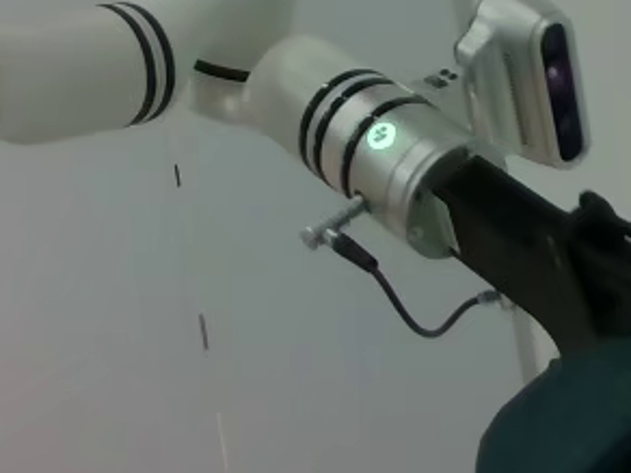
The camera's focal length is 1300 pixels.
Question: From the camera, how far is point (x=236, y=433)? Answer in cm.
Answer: 148.2 centimetres, roughly.

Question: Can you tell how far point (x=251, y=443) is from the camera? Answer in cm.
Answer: Estimated at 148.2 centimetres.

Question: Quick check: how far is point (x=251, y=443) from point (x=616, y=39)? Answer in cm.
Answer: I get 64.8 centimetres.

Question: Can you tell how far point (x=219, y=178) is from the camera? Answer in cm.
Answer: About 147.0 centimetres from the camera.

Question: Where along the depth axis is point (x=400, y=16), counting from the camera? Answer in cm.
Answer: The camera is 144.9 centimetres from point (x=400, y=16).

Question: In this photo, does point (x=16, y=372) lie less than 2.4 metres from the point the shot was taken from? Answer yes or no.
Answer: yes

